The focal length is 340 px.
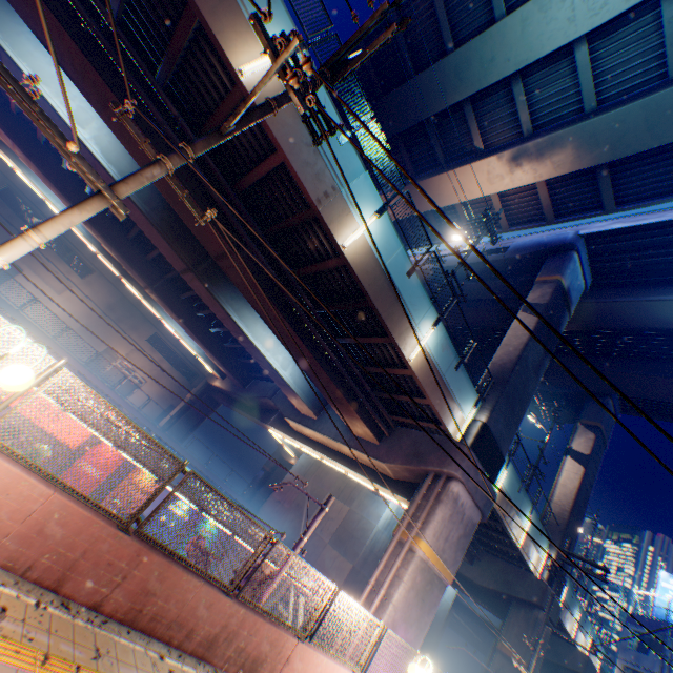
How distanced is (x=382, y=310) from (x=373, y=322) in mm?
1101

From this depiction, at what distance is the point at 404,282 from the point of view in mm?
12438

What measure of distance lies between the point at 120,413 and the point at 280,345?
14316 mm

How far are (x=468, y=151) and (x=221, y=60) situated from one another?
17156 millimetres

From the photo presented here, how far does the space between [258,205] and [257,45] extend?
14.6 ft

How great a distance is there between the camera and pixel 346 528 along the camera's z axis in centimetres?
2597

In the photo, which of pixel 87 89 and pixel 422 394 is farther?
pixel 422 394

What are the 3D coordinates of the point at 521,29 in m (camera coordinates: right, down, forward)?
(8.08, -13.42, 14.73)

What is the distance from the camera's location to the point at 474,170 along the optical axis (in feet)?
65.7

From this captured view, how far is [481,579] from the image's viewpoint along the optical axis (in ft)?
72.6

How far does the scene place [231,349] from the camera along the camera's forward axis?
29094mm

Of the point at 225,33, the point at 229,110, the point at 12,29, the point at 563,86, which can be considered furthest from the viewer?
the point at 563,86

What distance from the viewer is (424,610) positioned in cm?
1294

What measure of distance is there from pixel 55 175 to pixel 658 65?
32.4 meters

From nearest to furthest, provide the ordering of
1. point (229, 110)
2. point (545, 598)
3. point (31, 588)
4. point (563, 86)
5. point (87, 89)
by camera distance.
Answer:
point (31, 588)
point (229, 110)
point (87, 89)
point (563, 86)
point (545, 598)

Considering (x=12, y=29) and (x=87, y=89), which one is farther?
(x=12, y=29)

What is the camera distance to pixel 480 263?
82.5ft

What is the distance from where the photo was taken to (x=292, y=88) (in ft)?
13.2

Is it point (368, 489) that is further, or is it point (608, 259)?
point (368, 489)

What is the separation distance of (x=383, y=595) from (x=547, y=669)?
29.0 meters

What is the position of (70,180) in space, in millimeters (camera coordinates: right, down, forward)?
(-17347, -10202, 21984)

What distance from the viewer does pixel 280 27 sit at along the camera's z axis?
8.97 meters

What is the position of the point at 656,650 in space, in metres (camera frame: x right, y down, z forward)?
(26.66, 26.13, 28.02)
